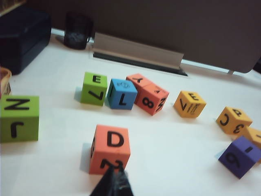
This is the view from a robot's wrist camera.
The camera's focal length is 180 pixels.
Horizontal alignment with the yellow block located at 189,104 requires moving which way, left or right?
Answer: Right, that's it.
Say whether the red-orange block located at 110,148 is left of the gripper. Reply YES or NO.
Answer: YES
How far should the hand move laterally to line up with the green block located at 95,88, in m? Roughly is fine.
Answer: 0.07 meters to the left.
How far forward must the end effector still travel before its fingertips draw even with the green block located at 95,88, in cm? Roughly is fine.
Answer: Still 28 centimeters.
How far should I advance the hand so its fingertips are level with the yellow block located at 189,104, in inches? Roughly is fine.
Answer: It's 13 inches.
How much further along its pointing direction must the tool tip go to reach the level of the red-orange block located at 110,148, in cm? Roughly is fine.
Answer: It's 13 centimeters.
